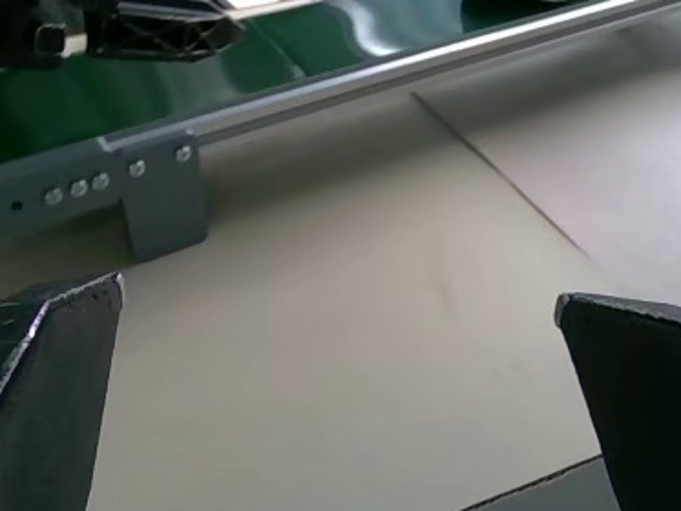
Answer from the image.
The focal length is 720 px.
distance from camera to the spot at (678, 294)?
It's roughly 34.7 cm from the lens.

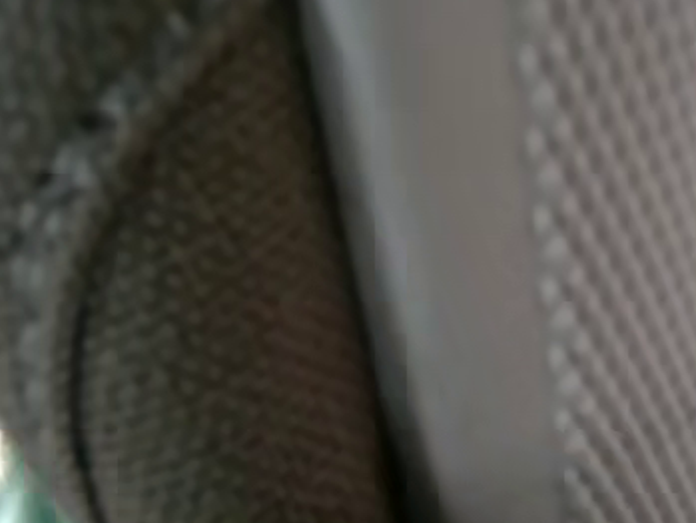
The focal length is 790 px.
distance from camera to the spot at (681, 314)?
It's roughly 6.9 cm from the lens.

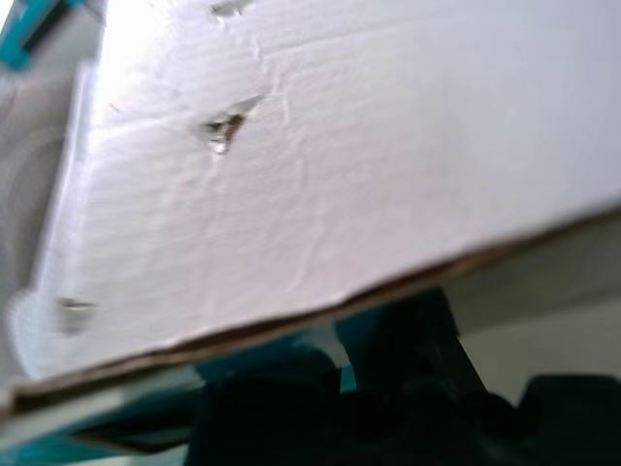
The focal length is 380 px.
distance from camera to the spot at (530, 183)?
It's roughly 6.9 cm from the lens.

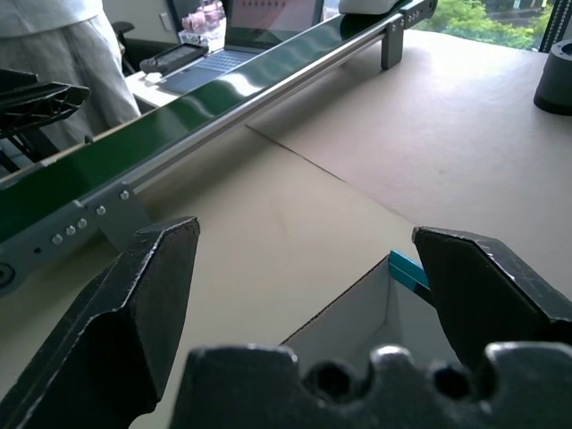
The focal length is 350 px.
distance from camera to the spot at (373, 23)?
It's roughly 46.2 cm from the lens.

